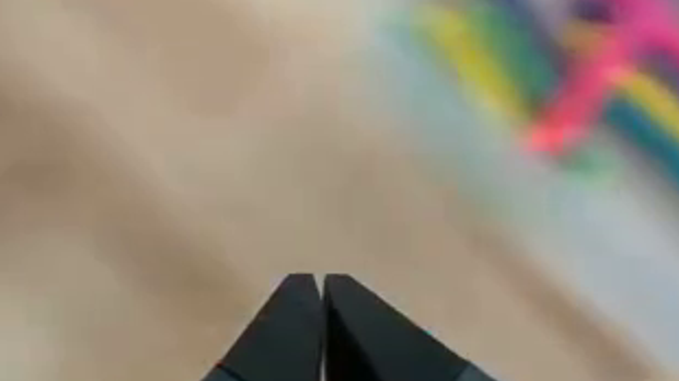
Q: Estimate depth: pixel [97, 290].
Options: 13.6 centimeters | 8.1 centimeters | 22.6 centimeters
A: 22.6 centimeters
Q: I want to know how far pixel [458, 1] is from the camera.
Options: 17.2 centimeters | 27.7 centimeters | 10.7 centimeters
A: 27.7 centimeters
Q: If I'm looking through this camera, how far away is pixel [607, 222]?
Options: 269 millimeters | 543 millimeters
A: 269 millimeters
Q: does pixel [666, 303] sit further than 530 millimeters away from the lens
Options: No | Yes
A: No
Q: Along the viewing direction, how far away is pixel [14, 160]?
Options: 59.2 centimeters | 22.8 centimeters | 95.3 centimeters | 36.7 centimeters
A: 22.8 centimeters
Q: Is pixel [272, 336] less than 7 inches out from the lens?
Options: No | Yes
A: Yes
